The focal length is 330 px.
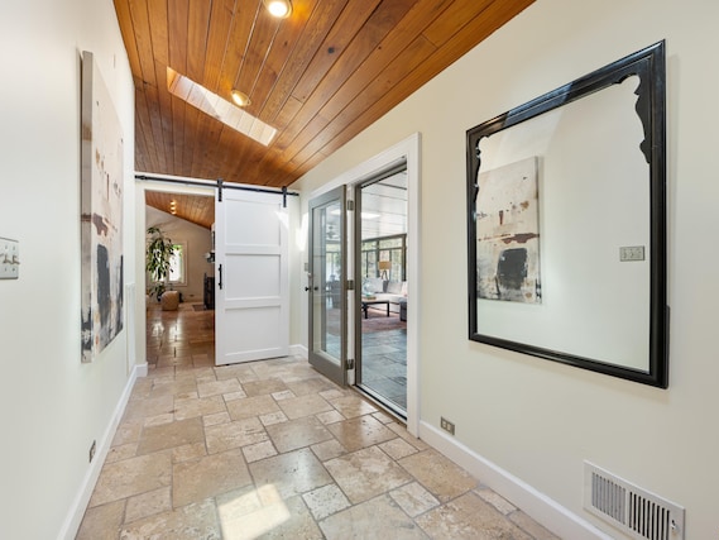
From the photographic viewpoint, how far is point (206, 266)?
11268 mm

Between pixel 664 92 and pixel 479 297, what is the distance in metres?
1.09

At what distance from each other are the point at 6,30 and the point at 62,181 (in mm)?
553

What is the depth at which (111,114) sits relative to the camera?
1.92m

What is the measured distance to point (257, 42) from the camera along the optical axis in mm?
2046

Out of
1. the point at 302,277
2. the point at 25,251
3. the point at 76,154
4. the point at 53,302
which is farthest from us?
the point at 302,277

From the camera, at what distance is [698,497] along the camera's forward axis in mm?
1126

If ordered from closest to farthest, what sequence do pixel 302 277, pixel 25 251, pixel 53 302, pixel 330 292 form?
pixel 25 251 → pixel 53 302 → pixel 330 292 → pixel 302 277

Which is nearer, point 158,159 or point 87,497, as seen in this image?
point 87,497

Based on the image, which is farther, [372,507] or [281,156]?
[281,156]

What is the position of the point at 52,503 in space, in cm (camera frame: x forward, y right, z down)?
(119, -115, 87)

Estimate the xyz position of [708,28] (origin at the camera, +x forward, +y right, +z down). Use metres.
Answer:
(1.10, 1.12, -0.78)

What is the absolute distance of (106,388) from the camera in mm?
2033

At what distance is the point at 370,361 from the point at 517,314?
2.72 metres

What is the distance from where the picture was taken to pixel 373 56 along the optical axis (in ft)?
6.48

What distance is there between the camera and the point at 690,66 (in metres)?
1.13

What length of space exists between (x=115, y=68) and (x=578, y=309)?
3025 millimetres

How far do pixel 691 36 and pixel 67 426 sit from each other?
2.74 meters

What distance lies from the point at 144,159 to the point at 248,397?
4012mm

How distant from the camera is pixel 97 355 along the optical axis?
175 cm

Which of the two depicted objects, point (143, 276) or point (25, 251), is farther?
point (143, 276)

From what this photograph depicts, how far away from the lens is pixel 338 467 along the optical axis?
195cm

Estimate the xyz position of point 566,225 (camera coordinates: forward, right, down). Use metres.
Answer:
(1.46, 0.90, -0.19)
